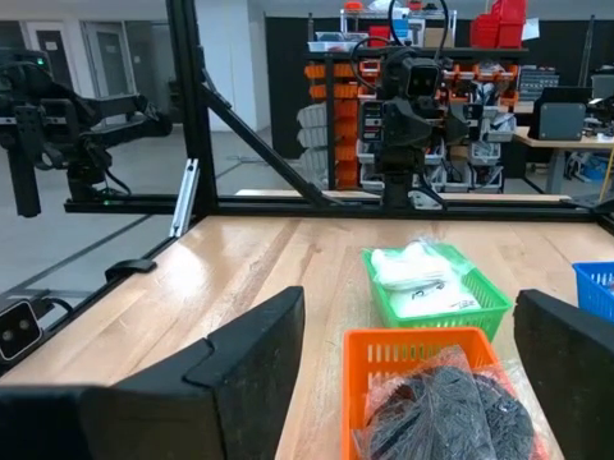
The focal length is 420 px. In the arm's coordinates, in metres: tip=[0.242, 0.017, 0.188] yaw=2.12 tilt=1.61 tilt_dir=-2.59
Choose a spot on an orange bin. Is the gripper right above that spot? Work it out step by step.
Orange bin: pixel (388, 352)
Where the gripper would land: below the image
Error right in the image ~ 0.006 m
Error up in the image ~ 0.197 m
Image right, in the arm's axes = (cos(yaw), sin(yaw)) = (cos(2.12), sin(2.12)) = (-0.522, 0.853)
Image up, in the arm's axes = (-sin(yaw), cos(yaw)) = (-0.853, -0.522)
Move = error right * image right + error up * image up = 0.006 * (-0.522, 0.853) + 0.197 * (-0.853, -0.522) = (-0.171, -0.098) m
Target = tip + move = (0.242, 0.017) + (-0.171, -0.098) = (0.071, -0.081) m
Length of the move = sqrt((-0.171)**2 + (-0.098)**2) = 0.197 m
Lined up (within 0.02 m)? 0.197 >= 0.02, so no
